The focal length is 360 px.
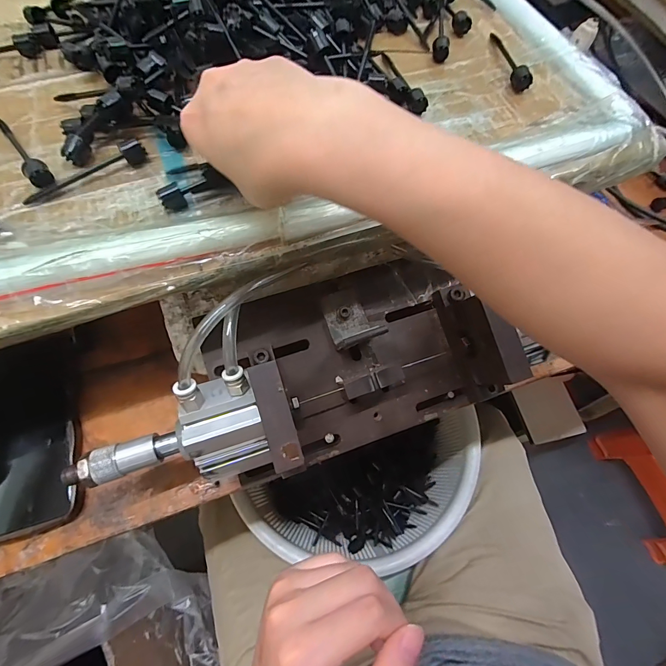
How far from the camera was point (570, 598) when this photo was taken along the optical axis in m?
0.393

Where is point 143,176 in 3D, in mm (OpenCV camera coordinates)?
(-139, -115, 261)

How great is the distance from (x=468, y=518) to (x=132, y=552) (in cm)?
46.9

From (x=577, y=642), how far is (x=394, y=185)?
1.599 ft

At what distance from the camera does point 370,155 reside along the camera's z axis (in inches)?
5.82

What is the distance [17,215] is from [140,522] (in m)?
0.245

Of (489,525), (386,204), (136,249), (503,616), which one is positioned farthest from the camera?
(489,525)

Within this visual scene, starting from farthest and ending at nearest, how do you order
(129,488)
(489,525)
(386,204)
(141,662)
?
(141,662) > (489,525) > (129,488) > (386,204)

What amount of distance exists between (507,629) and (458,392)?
0.864 ft

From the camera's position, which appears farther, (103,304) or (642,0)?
(642,0)

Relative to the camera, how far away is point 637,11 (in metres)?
0.515

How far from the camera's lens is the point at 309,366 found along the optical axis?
308mm

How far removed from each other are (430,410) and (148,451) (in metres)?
0.227

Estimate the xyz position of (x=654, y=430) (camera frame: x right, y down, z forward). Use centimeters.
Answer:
(15.3, 4.7, 17.0)

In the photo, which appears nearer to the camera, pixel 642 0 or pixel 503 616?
pixel 503 616

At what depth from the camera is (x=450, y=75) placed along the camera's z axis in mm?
331

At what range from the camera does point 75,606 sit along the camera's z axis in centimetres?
42.3

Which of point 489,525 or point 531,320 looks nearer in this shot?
point 531,320

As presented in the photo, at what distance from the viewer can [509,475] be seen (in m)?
0.489

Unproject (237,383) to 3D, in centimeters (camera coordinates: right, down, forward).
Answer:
(-6.4, 3.4, 23.7)

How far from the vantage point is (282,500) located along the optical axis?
0.531m

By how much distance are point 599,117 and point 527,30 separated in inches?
5.13

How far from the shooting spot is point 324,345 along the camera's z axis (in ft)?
1.024
